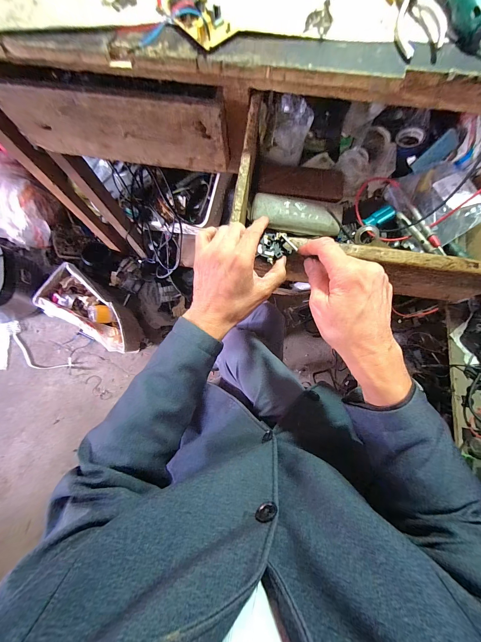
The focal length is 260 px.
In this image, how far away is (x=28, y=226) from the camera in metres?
0.975

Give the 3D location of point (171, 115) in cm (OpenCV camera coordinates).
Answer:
(-11.2, -33.0, 41.8)

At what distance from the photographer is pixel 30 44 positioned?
336 millimetres

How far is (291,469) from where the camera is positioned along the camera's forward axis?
1.005ft

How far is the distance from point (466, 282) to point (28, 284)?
4.432 ft

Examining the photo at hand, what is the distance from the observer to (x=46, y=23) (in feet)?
1.082

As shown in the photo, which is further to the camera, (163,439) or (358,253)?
(358,253)

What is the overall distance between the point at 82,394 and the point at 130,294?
1.426 ft

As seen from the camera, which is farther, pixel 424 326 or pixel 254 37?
pixel 424 326

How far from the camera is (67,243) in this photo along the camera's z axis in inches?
42.64

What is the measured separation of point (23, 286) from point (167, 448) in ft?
3.511

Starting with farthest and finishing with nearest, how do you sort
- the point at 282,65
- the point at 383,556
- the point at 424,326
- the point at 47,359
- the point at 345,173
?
the point at 47,359
the point at 424,326
the point at 345,173
the point at 282,65
the point at 383,556

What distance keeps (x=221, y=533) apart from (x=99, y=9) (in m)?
0.618

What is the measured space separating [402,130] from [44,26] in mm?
543

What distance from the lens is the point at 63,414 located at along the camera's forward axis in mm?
995

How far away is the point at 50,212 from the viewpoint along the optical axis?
1040mm

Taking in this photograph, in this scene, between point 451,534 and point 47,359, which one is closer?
point 451,534

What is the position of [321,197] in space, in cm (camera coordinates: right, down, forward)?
(13.8, -21.2, 44.4)

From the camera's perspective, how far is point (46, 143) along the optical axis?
524mm

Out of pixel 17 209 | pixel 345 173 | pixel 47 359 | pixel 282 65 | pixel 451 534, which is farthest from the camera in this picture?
pixel 47 359

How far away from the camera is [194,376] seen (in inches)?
12.44

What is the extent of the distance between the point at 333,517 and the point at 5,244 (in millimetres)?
1408

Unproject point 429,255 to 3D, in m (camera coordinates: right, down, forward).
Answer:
(0.250, -0.086, 0.343)
